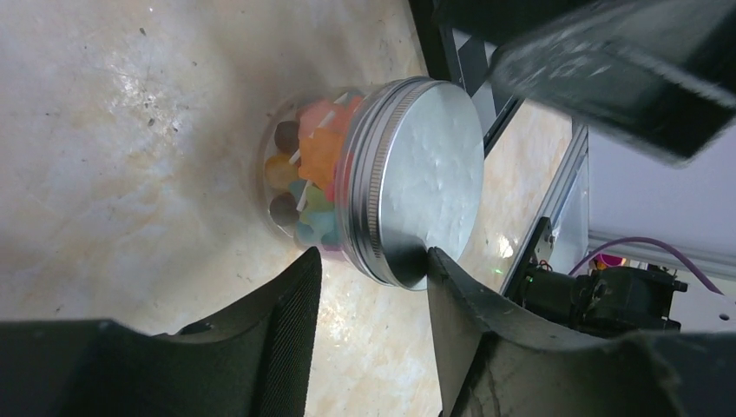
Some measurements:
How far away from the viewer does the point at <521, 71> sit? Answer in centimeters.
About 11.4 centimeters.
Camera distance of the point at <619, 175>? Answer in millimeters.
About 641 millimeters.
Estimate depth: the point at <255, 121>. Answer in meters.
About 0.158 meters.
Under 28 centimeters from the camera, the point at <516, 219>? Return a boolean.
False
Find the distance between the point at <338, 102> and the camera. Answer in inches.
About 5.8 inches.
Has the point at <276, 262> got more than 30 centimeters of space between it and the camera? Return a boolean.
False
